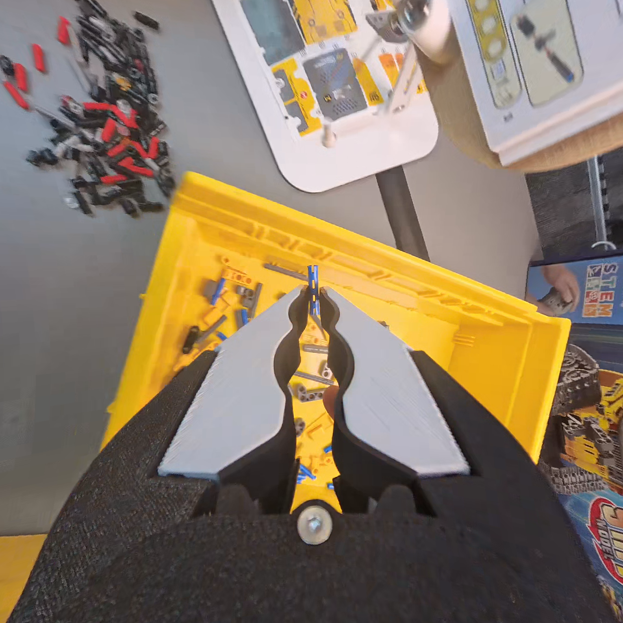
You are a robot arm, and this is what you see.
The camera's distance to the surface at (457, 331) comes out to 0.325 m.
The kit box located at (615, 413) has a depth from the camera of 0.254 m.
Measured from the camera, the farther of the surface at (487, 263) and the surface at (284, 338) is the surface at (487, 263).
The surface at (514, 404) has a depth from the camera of 0.251 m.
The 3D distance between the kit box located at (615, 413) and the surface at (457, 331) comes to 0.138 m.
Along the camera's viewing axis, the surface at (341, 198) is 0.293 m out.
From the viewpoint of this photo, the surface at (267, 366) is 0.089 m away.
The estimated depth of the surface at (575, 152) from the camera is 0.122 m.
